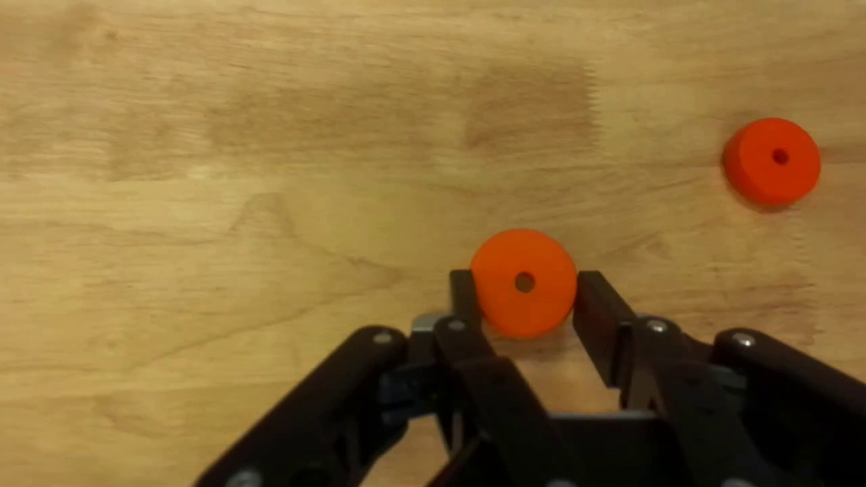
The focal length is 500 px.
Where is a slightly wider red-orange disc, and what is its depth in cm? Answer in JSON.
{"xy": [521, 259], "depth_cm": 16.3}
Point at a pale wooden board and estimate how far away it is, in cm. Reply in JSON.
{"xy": [272, 154], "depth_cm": 19.3}
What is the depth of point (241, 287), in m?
0.181
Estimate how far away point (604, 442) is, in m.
0.089
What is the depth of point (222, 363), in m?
0.175
